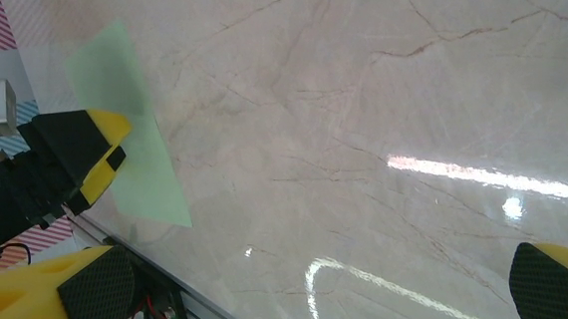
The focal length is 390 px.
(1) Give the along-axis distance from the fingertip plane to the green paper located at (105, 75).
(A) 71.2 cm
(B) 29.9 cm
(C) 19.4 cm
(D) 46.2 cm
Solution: (B) 29.9 cm
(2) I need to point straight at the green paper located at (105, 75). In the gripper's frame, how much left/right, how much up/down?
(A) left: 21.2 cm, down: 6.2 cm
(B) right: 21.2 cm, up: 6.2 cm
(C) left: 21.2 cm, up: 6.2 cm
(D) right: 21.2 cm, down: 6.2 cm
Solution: (A) left: 21.2 cm, down: 6.2 cm
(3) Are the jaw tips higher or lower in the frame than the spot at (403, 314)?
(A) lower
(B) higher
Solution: (B) higher
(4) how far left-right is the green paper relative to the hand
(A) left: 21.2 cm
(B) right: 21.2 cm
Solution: (A) left: 21.2 cm
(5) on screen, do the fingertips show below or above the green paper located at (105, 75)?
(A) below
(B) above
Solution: (A) below
